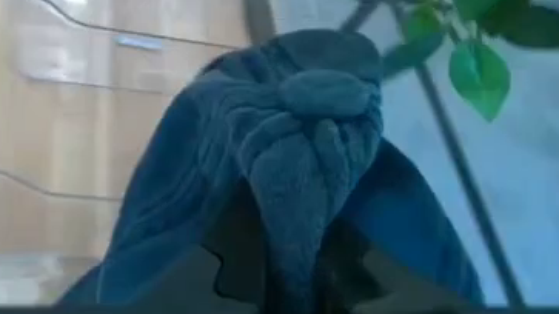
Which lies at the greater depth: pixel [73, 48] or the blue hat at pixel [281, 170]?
pixel [73, 48]
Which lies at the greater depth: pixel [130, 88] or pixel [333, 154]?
pixel [130, 88]
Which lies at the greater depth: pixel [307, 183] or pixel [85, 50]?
pixel [85, 50]
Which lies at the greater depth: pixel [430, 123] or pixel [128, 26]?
pixel [430, 123]
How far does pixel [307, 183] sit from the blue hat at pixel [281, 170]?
6 mm
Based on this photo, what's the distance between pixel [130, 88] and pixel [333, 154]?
359 mm
